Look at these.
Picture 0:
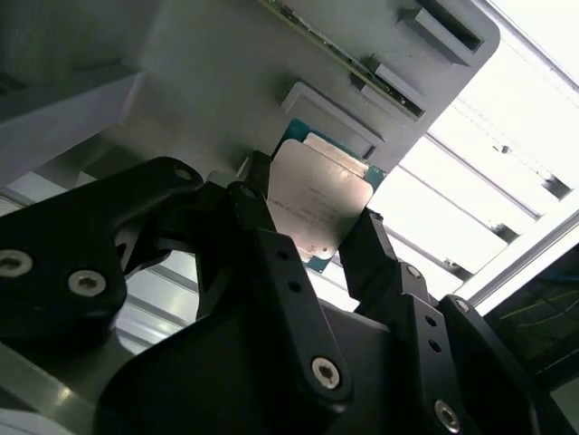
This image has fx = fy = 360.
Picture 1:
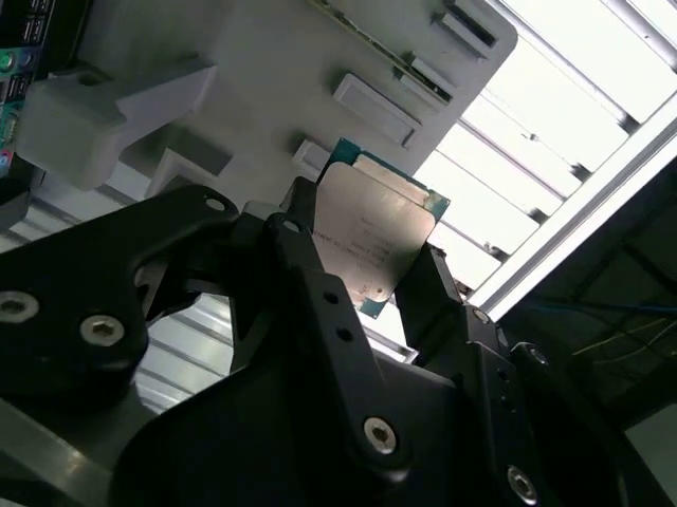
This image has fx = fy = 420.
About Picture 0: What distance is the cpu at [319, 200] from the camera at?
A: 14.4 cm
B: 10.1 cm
A
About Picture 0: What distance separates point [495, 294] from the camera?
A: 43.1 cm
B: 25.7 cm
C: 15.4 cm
B
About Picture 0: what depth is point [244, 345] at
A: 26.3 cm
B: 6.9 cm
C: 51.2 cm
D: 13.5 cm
B
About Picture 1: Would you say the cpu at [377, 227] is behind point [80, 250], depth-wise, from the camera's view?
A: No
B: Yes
B
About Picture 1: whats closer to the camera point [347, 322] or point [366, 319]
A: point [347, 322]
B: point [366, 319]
A
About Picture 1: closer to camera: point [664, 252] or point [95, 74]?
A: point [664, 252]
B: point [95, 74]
B
